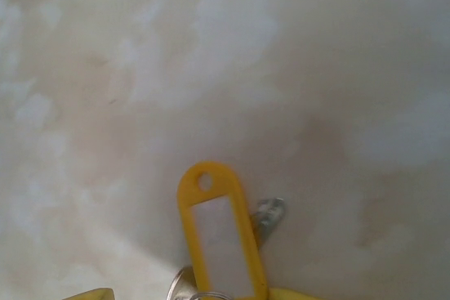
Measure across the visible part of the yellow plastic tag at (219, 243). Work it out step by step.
Physical size ≈ 2.1 cm
Endpoints: (189, 250), (254, 235)
Apparent size = √((254 − 189)² + (250 − 235)²) = 67 px
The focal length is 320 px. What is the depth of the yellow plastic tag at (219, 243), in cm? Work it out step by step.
Depth = focal length × physical size / apparent size = 320 × 2.1 / 67 = 10.0 cm
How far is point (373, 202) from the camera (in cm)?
8.1
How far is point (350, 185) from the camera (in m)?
0.08
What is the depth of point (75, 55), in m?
0.12
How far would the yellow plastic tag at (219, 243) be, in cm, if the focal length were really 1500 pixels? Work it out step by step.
Depth = focal length × physical size / apparent size = 1500 × 2.1 / 67 = 47.0 cm
